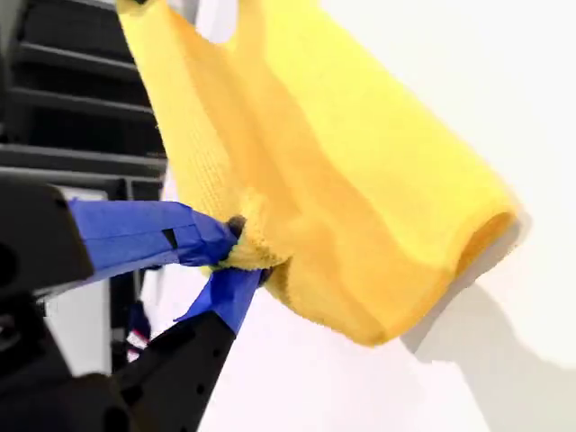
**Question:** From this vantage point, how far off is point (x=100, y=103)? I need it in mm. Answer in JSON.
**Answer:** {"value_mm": 1937}

